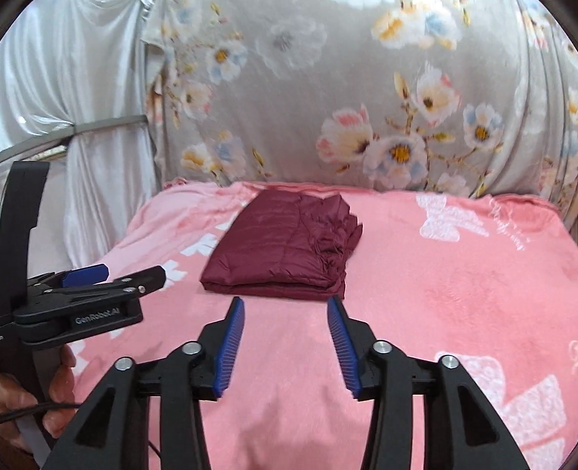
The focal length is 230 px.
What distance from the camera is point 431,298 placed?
1.004ft

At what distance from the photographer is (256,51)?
1.869 feet

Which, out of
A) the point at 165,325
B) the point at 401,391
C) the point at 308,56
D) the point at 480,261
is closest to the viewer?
the point at 401,391

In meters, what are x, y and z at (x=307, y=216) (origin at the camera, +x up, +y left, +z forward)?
(0.036, -0.035, 0.454)

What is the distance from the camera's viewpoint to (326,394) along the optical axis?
20.4cm

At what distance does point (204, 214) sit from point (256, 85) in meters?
0.451

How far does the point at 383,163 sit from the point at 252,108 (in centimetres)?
45.6

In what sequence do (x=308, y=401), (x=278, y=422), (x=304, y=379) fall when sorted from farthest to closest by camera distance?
(x=304, y=379) > (x=308, y=401) > (x=278, y=422)

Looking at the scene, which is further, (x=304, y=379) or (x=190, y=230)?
(x=190, y=230)

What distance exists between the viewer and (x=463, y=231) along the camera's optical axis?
47.3cm

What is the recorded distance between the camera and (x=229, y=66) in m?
0.622

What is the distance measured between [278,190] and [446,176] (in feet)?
1.844

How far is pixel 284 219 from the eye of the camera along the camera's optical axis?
45.3cm

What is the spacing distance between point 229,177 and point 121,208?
0.444 metres

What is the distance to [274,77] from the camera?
606 mm

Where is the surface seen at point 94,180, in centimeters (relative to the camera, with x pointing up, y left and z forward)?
(19.1, 64.6, 57.2)

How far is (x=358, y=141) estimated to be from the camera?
650 millimetres

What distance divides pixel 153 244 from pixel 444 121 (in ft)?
3.152

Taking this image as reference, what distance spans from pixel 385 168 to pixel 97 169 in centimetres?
95.3

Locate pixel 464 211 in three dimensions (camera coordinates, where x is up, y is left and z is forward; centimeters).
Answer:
(7.8, -53.7, 57.4)

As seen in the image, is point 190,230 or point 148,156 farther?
point 148,156

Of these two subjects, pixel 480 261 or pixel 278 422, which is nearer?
pixel 278 422

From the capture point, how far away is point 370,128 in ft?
2.017
